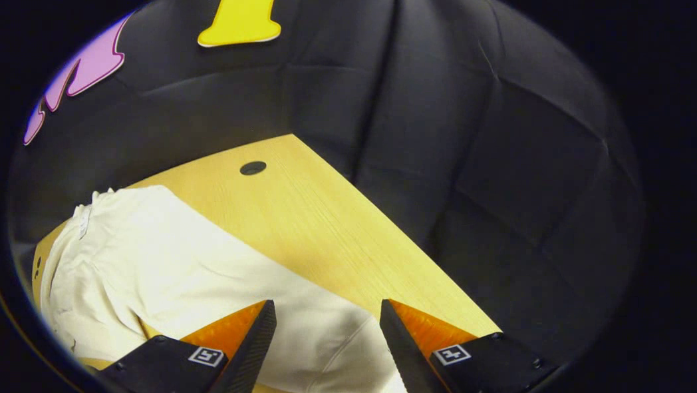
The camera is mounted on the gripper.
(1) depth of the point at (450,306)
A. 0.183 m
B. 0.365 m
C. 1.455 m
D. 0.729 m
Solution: A
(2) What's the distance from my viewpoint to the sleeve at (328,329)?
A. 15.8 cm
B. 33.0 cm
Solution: A
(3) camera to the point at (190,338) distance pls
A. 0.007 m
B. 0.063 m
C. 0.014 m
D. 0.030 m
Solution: B
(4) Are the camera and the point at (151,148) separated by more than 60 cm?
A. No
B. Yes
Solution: A
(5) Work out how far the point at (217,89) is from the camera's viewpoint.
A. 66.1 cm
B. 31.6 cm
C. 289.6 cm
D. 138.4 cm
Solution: B
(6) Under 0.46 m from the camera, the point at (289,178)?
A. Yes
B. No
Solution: A
